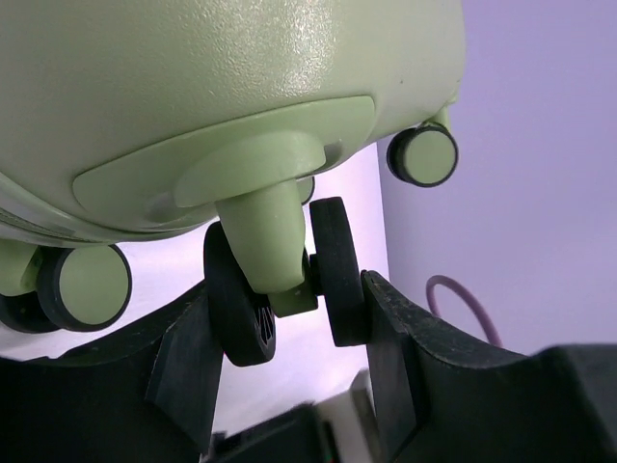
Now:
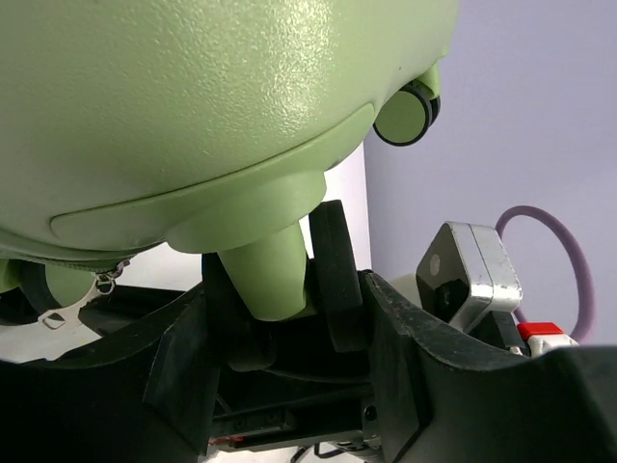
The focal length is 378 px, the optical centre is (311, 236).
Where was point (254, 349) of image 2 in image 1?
moved
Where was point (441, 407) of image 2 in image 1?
on the gripper
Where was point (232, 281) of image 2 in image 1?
moved
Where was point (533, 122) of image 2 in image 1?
[543, 167]
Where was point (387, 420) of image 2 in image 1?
on the gripper
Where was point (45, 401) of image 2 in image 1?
on the gripper
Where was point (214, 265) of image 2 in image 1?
moved
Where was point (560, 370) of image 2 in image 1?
on the gripper
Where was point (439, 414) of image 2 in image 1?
on the gripper
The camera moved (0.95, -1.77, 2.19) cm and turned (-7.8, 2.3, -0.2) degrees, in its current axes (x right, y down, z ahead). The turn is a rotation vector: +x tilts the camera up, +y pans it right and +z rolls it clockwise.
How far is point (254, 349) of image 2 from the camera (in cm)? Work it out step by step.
Same point in image 1: it moved, so can't triangulate
Estimated depth ≈ 11.9 cm
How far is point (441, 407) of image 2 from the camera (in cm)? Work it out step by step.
Same point in image 1: it moves with the camera, so can't triangulate
Estimated depth ≈ 6.1 cm
